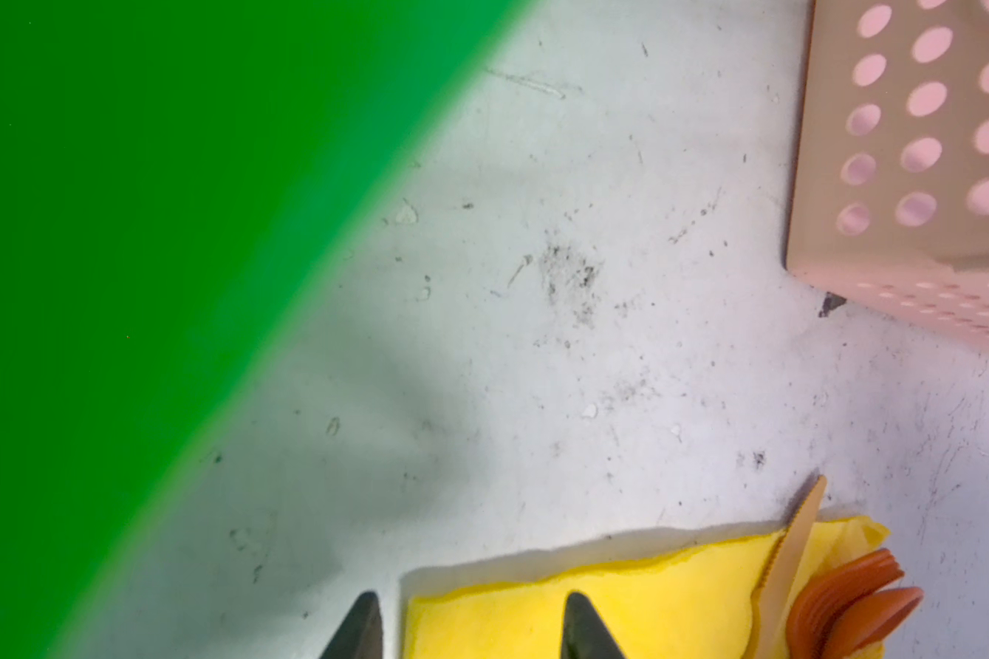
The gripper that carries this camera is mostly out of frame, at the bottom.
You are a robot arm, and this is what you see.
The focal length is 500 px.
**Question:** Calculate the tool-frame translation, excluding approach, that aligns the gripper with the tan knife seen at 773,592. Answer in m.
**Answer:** Right: 0.104 m / down: 0.063 m.

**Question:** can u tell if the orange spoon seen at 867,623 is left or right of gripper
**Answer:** Right.

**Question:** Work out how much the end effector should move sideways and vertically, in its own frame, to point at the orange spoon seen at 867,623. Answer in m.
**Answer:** Right: 0.142 m / down: 0.079 m.

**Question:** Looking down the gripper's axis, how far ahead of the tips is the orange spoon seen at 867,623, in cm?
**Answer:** 5.4 cm.

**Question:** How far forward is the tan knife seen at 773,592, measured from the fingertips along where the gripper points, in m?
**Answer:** 0.054 m.

